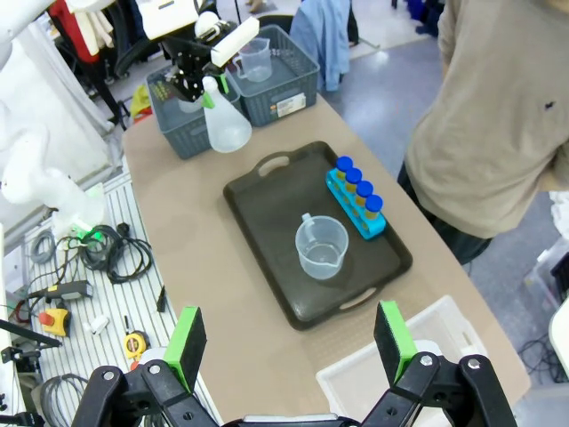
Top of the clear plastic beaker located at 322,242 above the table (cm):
10.8
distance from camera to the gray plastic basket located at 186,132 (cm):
76.9
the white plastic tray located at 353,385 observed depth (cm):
55.5
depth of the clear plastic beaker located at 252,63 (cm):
88.7
